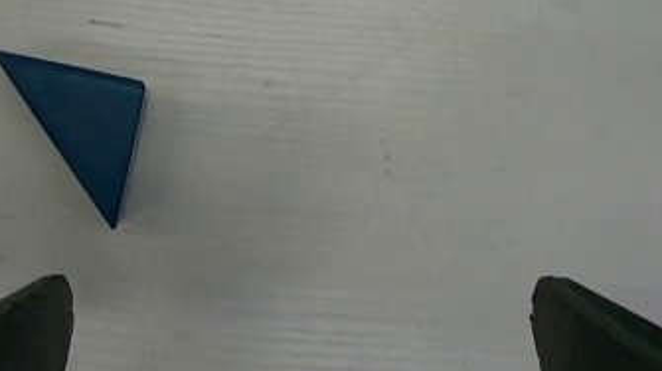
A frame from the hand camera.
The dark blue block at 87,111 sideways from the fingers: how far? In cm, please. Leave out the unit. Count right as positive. -5.8
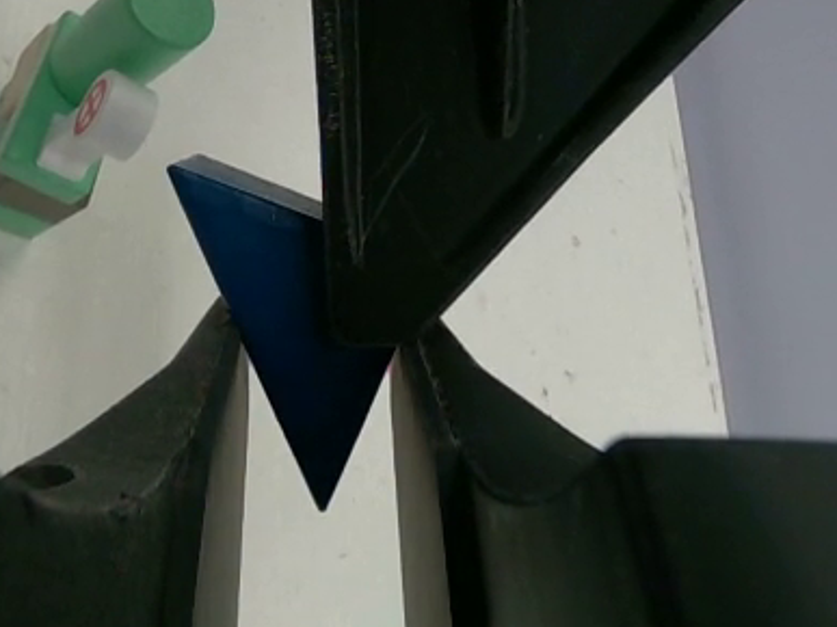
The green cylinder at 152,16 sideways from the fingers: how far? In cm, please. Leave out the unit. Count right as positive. -5.0
